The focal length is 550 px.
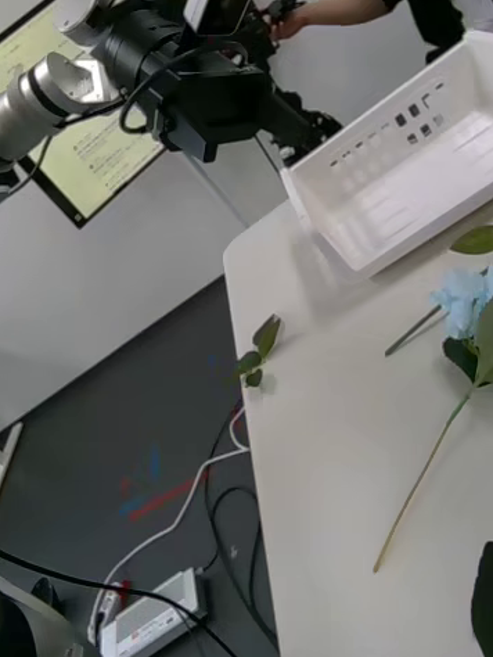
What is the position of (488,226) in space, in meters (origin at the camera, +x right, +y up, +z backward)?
(0.276, 0.117, -0.626)

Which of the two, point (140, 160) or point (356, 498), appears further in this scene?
point (140, 160)

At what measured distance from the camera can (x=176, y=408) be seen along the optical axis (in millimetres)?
2299

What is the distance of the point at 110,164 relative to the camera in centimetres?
197.3

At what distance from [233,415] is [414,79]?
1.41m

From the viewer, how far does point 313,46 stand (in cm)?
233.5

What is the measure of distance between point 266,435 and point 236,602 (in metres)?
0.97

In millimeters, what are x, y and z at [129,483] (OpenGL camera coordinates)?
(-457, -600, -2146)

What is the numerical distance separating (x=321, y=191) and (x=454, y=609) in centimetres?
67.8

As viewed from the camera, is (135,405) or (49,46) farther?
(135,405)

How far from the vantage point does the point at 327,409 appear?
0.65 m

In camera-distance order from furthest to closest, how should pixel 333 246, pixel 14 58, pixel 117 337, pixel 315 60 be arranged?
pixel 117 337
pixel 315 60
pixel 14 58
pixel 333 246

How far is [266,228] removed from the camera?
1101 millimetres

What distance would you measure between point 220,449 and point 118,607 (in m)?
0.57

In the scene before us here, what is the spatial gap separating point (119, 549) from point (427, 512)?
65.09 inches

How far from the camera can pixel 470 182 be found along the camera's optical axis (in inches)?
30.07

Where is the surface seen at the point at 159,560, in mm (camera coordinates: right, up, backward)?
(-274, -730, -1754)

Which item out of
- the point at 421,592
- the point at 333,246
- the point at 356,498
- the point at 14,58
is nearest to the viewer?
the point at 421,592

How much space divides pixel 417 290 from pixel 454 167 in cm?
24.6

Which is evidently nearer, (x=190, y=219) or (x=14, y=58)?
(x=14, y=58)

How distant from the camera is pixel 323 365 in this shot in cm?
71.0

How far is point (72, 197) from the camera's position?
6.375 feet

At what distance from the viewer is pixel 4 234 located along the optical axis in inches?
100.72
